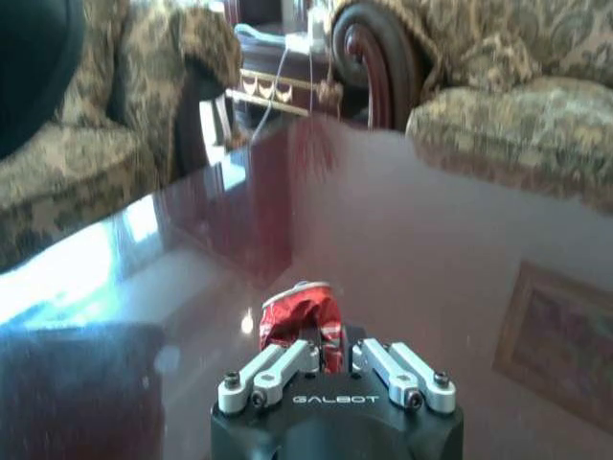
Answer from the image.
(1) Report the depth value at the spot at pixel <472, 271>.
Solution: Maybe 31.8 cm.
(2) Where along the depth axis is the spot at pixel <23, 276>, counting from the camera?
Solution: Approximately 32.6 cm.
(3) I'm checking: the spot at pixel <596, 40> further than 200 cm from the camera?
Solution: no
(4) The spot at pixel <579, 415> or the spot at pixel <504, 153>, farther from camera?
Solution: The farther one is the spot at pixel <504, 153>.
(5) For this image, determine the depth of the spot at pixel <57, 129>.
Solution: 81.8 cm or so.
(6) What is the depth value of the spot at pixel <296, 400>?
Solution: The spot at pixel <296, 400> sits about 12.1 cm away.
(7) How far off is the spot at pixel <23, 276> from the spot at pixel <504, 153>?
Solution: Straight line: 97.0 cm.
